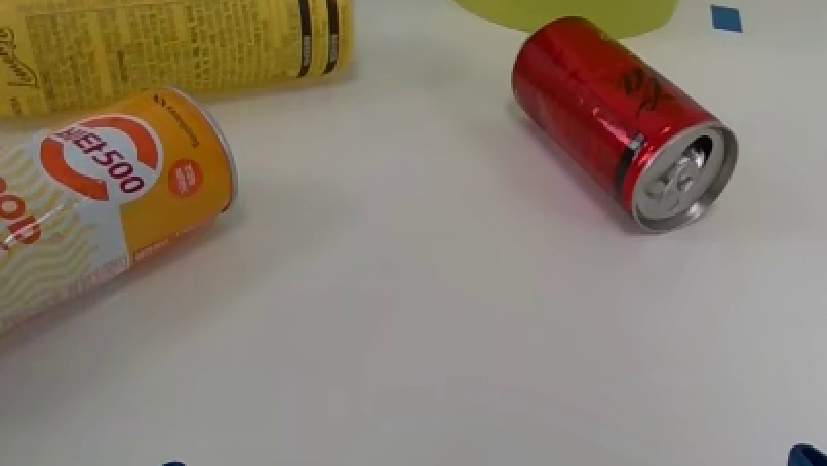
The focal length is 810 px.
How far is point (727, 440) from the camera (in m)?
0.261
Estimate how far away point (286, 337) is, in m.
0.273
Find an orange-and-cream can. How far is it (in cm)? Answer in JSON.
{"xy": [87, 204], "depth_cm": 24.9}
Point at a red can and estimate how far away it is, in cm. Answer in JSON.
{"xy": [661, 157], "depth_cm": 31.0}
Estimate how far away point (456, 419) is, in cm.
25.5
